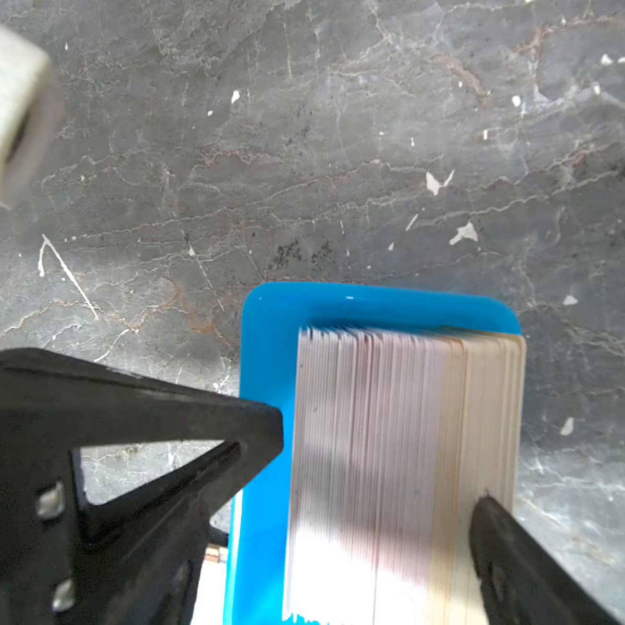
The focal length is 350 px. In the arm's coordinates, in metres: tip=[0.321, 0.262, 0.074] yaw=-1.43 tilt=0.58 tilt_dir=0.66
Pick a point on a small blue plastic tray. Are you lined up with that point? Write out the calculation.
Small blue plastic tray: pixel (253, 597)
Spot straight below the gripper: (358, 494)
Offset right in the picture ≈ -0.046 m
Offset up in the picture ≈ -0.049 m
Picture right, in the arm's axes = (cos(yaw), sin(yaw)) = (cos(-1.43), sin(-1.43)) = (0.140, -0.990)
Picture up, in the arm's axes = (-sin(yaw), cos(yaw)) = (0.990, 0.140)
Move = offset right · picture right + offset up · picture up = -0.046 · (0.140, -0.990) + (-0.049) · (0.990, 0.140) = (-0.055, 0.039) m
Goal = tip + move = (0.321, 0.262) + (-0.055, 0.039) = (0.266, 0.301) m
Length of the move = √((-0.055)² + 0.039²) = 0.067 m
Lined up (within 0.02 m)? 0.067 ≥ 0.02, so no
